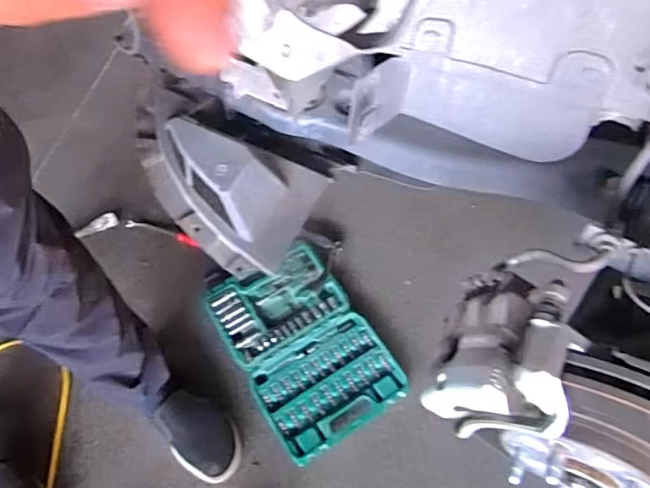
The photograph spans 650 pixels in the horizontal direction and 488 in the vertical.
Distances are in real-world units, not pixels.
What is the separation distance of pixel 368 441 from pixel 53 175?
38.03 inches

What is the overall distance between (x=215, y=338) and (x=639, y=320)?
0.737m

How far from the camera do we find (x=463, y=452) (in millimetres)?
929

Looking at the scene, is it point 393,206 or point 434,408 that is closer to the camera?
point 434,408

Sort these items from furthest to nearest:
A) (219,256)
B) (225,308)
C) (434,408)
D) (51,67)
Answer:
(51,67), (225,308), (219,256), (434,408)

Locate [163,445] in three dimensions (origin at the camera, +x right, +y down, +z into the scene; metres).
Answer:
(-0.299, 0.372, 0.959)

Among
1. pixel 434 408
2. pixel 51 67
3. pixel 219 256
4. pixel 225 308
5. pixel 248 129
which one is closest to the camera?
pixel 434 408

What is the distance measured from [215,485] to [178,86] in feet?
2.296

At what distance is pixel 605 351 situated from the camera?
0.467m

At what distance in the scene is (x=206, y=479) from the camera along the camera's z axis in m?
0.910

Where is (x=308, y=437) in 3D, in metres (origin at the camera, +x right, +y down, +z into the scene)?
(-0.030, 0.348, 0.933)

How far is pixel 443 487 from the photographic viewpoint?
0.902 metres

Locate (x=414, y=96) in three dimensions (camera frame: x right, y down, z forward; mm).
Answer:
(126, -207, 730)

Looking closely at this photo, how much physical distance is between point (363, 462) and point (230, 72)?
69.2 cm

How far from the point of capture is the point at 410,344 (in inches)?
41.03

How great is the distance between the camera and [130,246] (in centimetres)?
116.5

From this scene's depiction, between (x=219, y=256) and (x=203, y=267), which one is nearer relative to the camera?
(x=219, y=256)

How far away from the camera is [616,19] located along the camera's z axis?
0.496m

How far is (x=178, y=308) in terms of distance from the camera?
1084 millimetres

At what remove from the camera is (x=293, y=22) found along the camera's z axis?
9.71 inches

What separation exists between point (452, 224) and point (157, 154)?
2.197 feet

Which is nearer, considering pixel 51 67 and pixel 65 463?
pixel 65 463

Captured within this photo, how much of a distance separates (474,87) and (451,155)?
0.445ft
